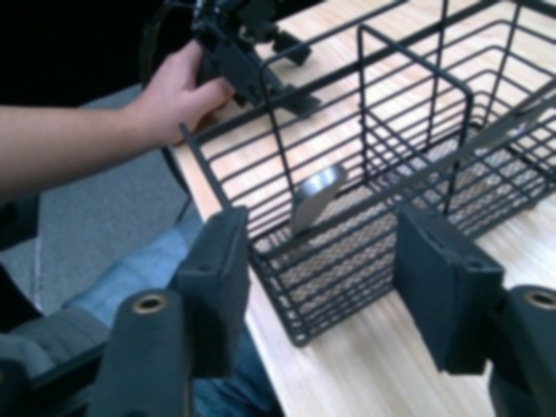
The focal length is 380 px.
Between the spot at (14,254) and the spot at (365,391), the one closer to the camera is the spot at (365,391).
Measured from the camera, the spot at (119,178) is 139.7 centimeters away.
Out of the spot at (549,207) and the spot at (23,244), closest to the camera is the spot at (549,207).
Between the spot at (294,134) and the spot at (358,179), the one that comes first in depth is the spot at (358,179).
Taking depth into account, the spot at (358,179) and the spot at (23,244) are 137.1 centimeters apart.
